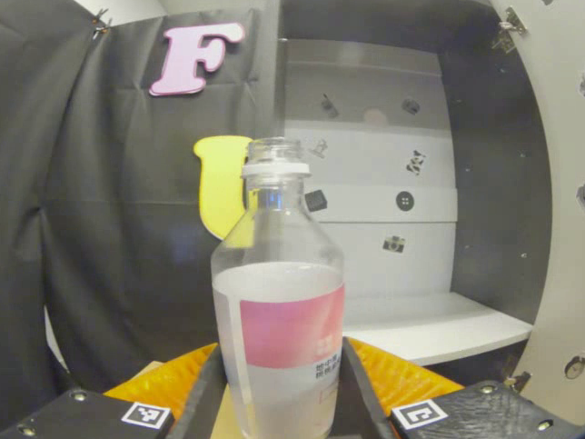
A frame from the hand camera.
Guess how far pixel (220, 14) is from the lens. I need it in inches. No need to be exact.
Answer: 33 in
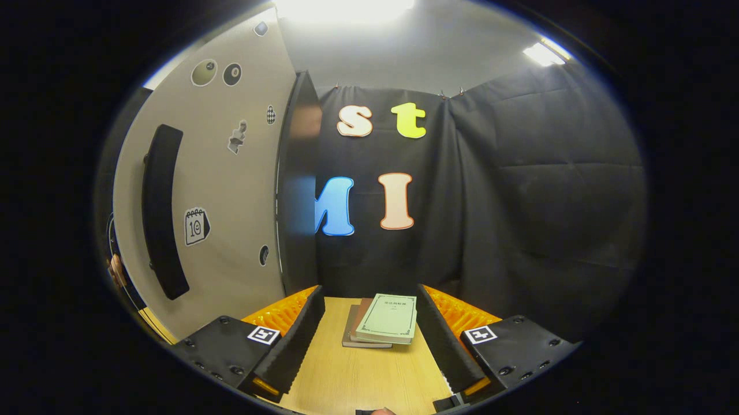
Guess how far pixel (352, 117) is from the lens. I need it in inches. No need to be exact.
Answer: 31 in
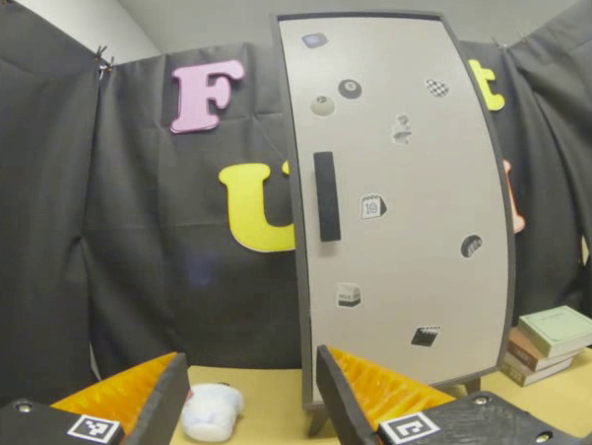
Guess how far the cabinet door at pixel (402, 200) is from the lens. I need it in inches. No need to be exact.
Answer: 19 in
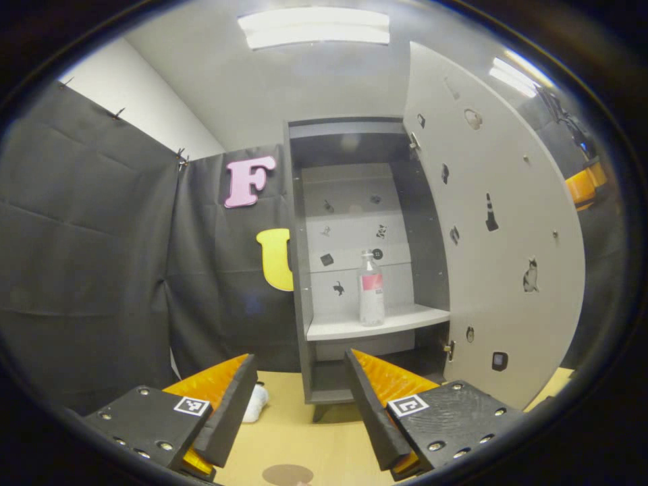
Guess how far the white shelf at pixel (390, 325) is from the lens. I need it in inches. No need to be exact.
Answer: 19 in
